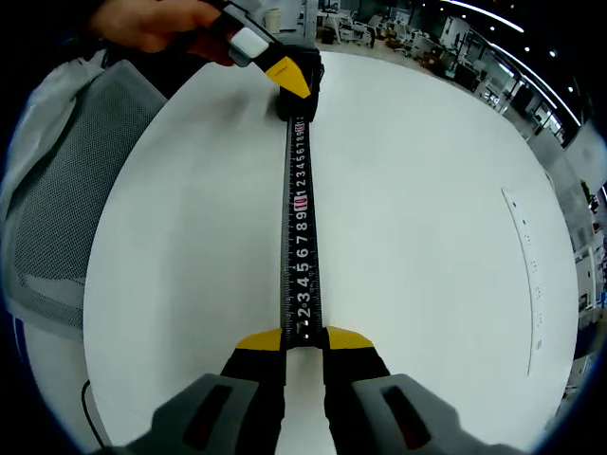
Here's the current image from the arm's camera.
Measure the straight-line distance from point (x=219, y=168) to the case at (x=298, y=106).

Roughly 108 mm in a straight line.

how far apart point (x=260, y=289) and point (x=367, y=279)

Best guess: 81 mm.

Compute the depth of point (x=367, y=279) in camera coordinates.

Somewhere near 146 mm.

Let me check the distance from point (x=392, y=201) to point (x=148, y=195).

Straight line: 254 mm.

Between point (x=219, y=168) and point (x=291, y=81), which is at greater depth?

Point (x=219, y=168) lies farther out.

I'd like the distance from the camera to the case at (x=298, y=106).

189 mm.

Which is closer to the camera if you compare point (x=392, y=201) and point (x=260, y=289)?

Point (x=260, y=289) is nearer.

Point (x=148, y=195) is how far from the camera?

The depth is 166 mm.

